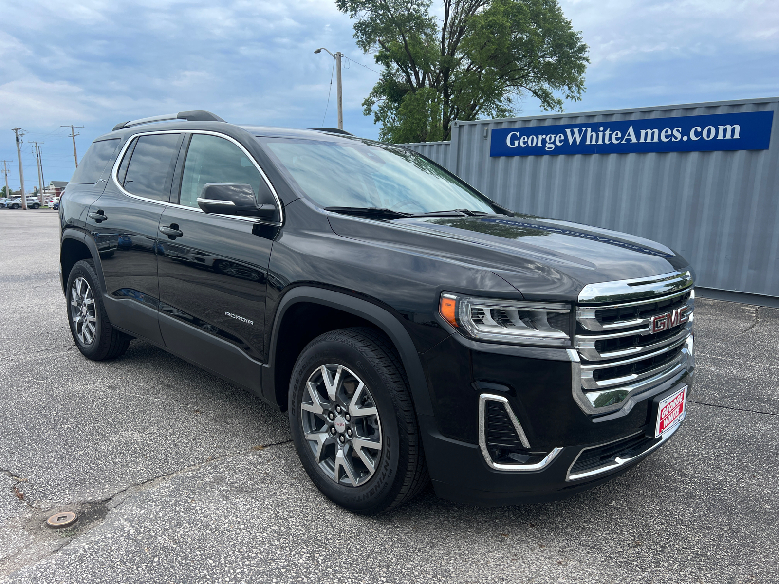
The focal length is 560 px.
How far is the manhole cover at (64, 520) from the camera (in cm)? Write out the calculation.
Endpoints: (46, 522), (77, 517)
True span ≈ 13.4 cm
Span in pixels = sqrt((77 - 46)^2 + (522 - 517)^2) = 31 px
Distance = focal length * true span / span in pixels = 560 * 13.4 / 31 = 242.1 cm
